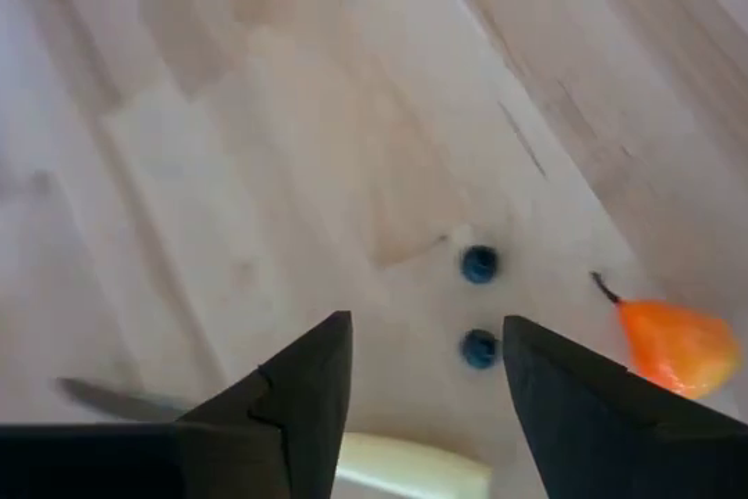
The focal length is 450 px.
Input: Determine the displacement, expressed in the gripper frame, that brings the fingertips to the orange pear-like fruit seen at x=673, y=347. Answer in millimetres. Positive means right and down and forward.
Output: (79, 20, 25)
